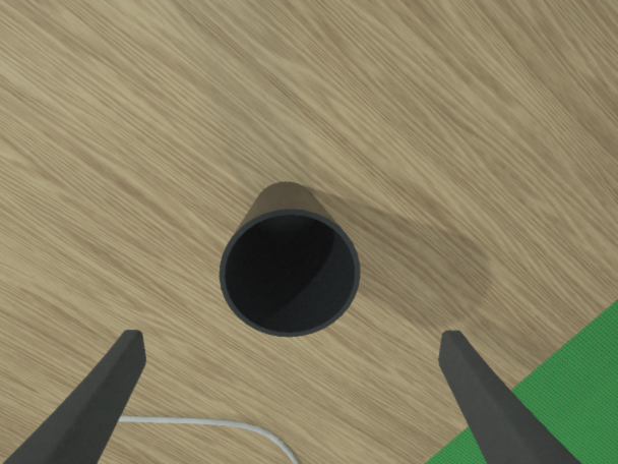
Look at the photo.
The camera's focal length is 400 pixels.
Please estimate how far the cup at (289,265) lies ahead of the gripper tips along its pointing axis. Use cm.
14.2cm forward.

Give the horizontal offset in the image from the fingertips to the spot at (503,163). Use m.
Close to 0.166m right.

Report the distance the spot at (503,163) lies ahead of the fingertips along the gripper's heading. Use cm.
Roughly 18.9cm ahead of the tips.

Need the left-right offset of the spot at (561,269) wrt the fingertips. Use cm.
From here, 23.2cm right.

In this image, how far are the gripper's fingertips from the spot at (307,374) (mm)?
Close to 246mm.

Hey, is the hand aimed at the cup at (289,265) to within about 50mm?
Yep

